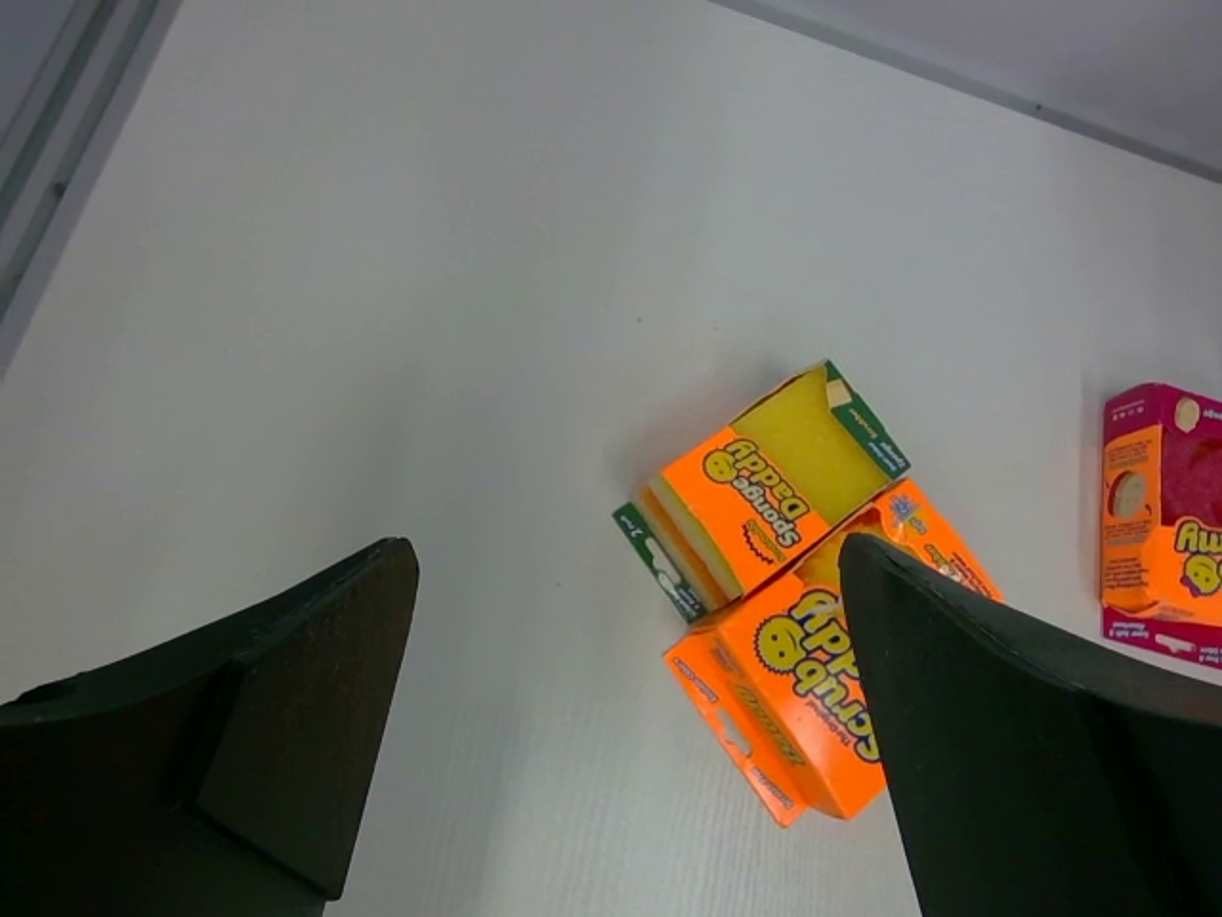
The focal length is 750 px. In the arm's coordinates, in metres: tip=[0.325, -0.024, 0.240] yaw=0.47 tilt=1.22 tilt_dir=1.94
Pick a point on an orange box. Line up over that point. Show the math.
Orange box: pixel (766, 667)
Going straight down, the gripper lands at: (515, 650)
Offset right in the picture ≈ 0.110 m
Offset up in the picture ≈ -0.009 m
Picture right, in the arm's axes = (cos(yaw), sin(yaw)) = (cos(0.47), sin(0.47)) = (0.892, 0.453)
Picture up, in the arm's axes = (-sin(yaw), cos(yaw)) = (-0.453, 0.892)
Move = offset right × picture right + offset up × picture up = 0.110 × (0.892, 0.453) + (-0.009) × (-0.453, 0.892) = (0.102, 0.042) m
Goal = tip + move = (0.325, -0.024) + (0.102, 0.042) = (0.427, 0.018) m
Distance to move = √(0.102² + 0.042²) = 0.110 m
Lined up before moving (within 0.02 m)? 0.110 ≥ 0.02, so no
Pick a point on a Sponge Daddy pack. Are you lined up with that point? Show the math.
Sponge Daddy pack: pixel (753, 497)
Going straight down, the gripper lands at: (515, 650)
Offset right in the picture ≈ 0.102 m
Offset up in the picture ≈ 0.067 m
Picture right, in the arm's axes = (cos(yaw), sin(yaw)) = (cos(0.47), sin(0.47)) = (0.892, 0.453)
Picture up, in the arm's axes = (-sin(yaw), cos(yaw)) = (-0.453, 0.892)
Move = offset right × picture right + offset up × picture up = 0.102 × (0.892, 0.453) + 0.067 × (-0.453, 0.892) = (0.061, 0.106) m
Goal = tip + move = (0.325, -0.024) + (0.061, 0.106) = (0.386, 0.082) m
Distance to move = √(0.061² + 0.106²) = 0.122 m
Lined up (within 0.02 m)? 0.122 ≥ 0.02, so no
